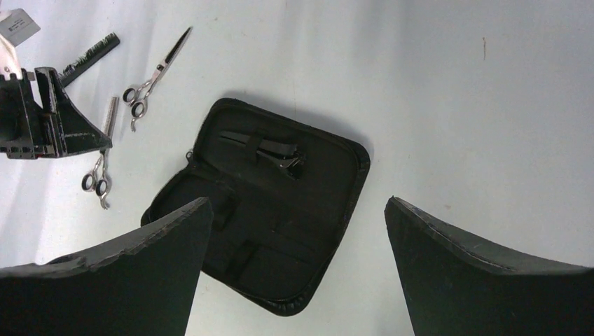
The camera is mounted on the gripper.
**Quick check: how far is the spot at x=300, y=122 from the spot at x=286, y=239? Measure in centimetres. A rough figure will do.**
13 centimetres.

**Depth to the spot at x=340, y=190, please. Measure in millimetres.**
315 millimetres.

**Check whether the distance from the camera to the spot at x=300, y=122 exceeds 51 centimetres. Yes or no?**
No.

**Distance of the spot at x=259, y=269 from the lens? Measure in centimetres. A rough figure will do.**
30 centimetres.

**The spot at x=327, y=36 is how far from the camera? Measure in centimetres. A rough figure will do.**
36 centimetres.

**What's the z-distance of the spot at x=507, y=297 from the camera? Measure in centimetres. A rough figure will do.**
6 centimetres.

